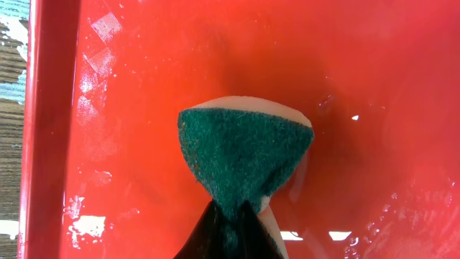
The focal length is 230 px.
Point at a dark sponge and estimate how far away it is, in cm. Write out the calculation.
Location: (245, 147)
Opposite edges: (185, 159), (292, 171)
Size in the image = √((292 - 185)² + (171 - 159)²) = 108 px
Real size ≈ 4.1 cm
Depth = focal length × real size / size in the image = 230 × 4.1 / 108 = 8.7 cm
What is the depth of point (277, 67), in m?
0.15
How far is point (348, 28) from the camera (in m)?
0.15
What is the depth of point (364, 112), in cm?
16.8
